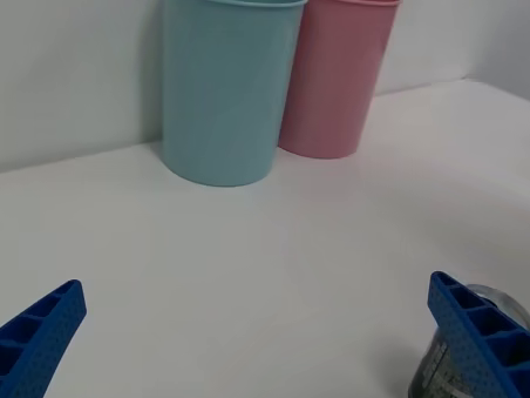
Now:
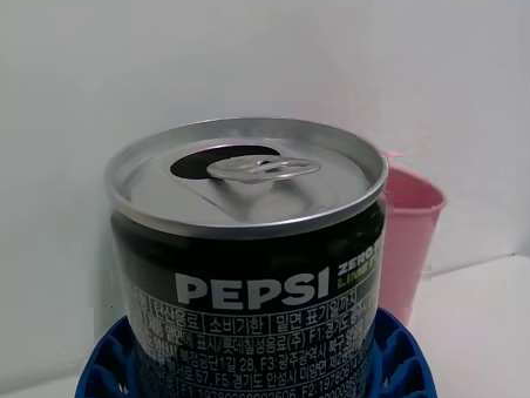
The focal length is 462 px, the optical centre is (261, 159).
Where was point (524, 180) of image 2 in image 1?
[474, 9]
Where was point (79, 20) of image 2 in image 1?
out of view
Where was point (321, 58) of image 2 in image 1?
out of view
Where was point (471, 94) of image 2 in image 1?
out of view
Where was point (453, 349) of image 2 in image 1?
[406, 132]
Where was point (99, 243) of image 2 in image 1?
[138, 40]
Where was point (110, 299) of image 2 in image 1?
[148, 88]
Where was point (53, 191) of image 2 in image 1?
out of view
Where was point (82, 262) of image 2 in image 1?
[127, 55]
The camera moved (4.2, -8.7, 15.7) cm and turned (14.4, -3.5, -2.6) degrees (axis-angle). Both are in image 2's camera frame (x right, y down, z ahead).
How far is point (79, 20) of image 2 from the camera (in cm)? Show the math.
Match in image 1: out of view, so can't triangulate
Depth ≈ 37.0 cm
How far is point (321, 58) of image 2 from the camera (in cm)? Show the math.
Match in image 1: out of view, so can't triangulate
Depth ≈ 50.8 cm
